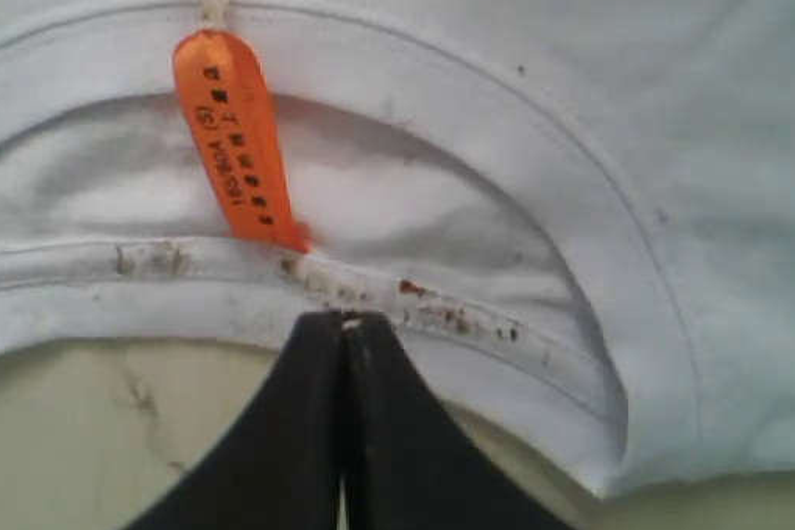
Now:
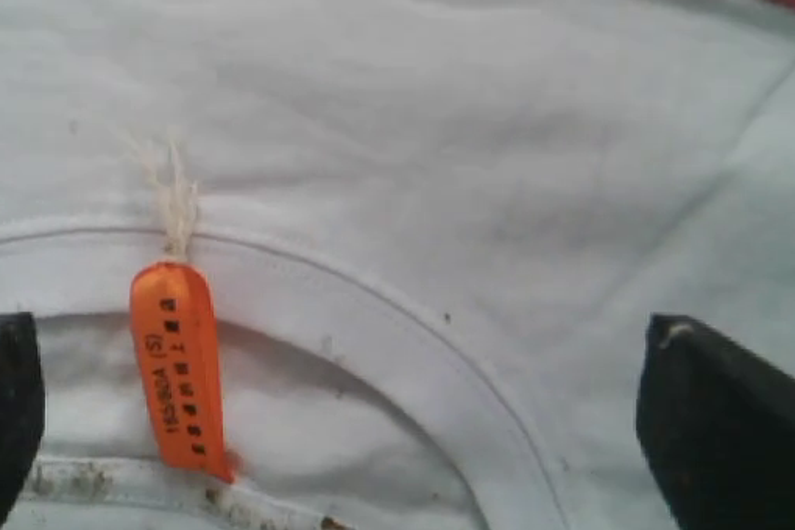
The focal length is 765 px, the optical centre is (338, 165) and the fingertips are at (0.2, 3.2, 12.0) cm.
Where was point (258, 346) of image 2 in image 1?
[317, 119]
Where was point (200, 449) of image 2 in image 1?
[267, 220]
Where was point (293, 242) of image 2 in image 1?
[342, 2]
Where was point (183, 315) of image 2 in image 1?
[229, 84]
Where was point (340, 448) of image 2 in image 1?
[414, 213]
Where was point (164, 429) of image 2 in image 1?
[230, 202]
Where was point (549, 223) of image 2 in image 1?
out of view
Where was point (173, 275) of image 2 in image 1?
[213, 42]
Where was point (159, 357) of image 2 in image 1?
[212, 129]
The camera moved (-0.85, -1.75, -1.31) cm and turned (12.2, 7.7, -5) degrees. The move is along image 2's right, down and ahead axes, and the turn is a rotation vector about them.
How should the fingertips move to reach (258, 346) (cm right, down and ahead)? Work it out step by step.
Match in image 1: (317, 119)
Lens distortion: small
With the camera's turn undone = (317, 119) rotated by (-12.2, -7.7, 5) degrees = (209, 277)
Parallax in y = 277 - 346 = -69 px
Pixels from centre = 277 - 165 = 112 px
Depth = (focal length × move down - pixels from centre × move ahead) / parallax = (765 × (-1.75) - 112 × (-1.31)) / (-69) = (-1338.75 - (-146.72)) / (-69) = -1192.03 / (-69) = 17.3 cm
Right of the camera = (x - centre x) × depth / focal length = (258 - 338) × 17.3 / 765 = -1.8 cm
Down from the camera = (y - centre y) × depth / focal length = (346 - 165) × 17.3 / 765 = 4.1 cm
Offset = (right, down, depth) - fingertips = (-1.8, 4.1, 17.3) - (0.2, 3.2, 12.0) = (-2.0, 0.9, 5.3) cm
Between the fingers? no
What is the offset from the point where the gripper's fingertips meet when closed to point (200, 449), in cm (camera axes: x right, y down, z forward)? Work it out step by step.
Match in image 1: (267, 220)
Lens distortion: small
With the camera's turn undone = (267, 220) rotated by (-12.2, -7.7, 5) degrees = (144, 381)
Parallax in y = 381 - 449 = -68 px
Pixels from centre = 381 - 165 = 216 px
Depth = (focal length × move down - pixels from centre × move ahead) / parallax = (765 × (-1.75) - 216 × (-1.31)) / (-68) = (-1338.75 - (-282.96)) / (-68) = -1055.79 / (-68) = 15.5 cm
Right of the camera = (x - centre x) × depth / focal length = (200 - 338) × 15.5 / 765 = -2.8 cm
Down from the camera = (y - centre y) × depth / focal length = (449 - 165) × 15.5 / 765 = 5.8 cm
Offset = (right, down, depth) - fingertips = (-2.8, 5.8, 15.5) - (0.2, 3.2, 12.0) = (-3.0, 2.6, 3.5) cm
Between the fingers? no
